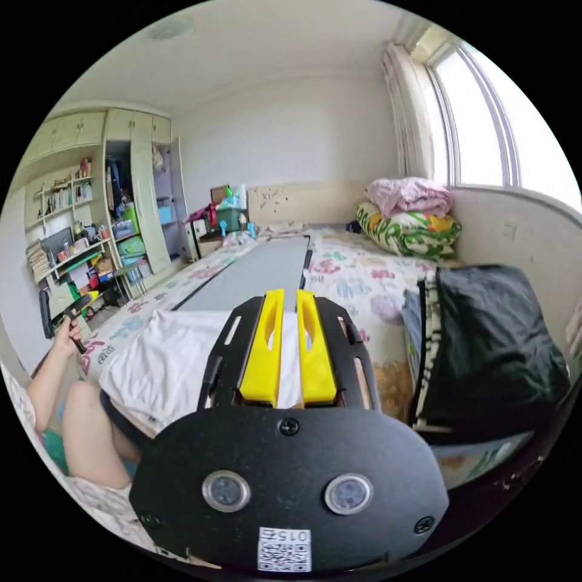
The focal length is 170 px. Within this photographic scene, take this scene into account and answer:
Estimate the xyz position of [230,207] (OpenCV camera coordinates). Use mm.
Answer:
(-971, -1417, 2411)

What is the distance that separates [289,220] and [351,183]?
117.9 cm

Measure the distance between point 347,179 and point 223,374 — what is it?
298.6cm

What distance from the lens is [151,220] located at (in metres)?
2.359

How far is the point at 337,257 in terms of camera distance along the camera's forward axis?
1218mm

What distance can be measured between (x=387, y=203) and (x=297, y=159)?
186.4 centimetres

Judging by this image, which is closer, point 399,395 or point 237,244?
point 399,395

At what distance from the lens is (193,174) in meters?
2.556

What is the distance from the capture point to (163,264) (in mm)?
2847

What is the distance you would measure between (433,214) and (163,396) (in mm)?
2027

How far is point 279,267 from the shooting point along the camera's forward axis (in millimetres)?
1076

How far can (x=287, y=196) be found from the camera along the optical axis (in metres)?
2.534

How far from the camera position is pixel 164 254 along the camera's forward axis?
283.8 centimetres

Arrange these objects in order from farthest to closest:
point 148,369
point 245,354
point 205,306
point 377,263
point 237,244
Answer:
point 237,244, point 377,263, point 205,306, point 148,369, point 245,354

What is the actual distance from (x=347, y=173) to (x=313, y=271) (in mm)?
2246

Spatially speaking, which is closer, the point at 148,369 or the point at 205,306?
the point at 148,369

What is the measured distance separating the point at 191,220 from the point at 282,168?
1771 mm

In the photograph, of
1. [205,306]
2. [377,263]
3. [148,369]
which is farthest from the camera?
[377,263]

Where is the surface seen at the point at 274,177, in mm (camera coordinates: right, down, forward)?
(-273, -1991, 2442)

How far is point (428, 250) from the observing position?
1140mm

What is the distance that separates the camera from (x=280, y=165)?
2.326m

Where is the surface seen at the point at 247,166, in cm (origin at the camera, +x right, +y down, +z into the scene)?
(-76.4, -227.1, 241.7)

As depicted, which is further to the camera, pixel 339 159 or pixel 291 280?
pixel 339 159
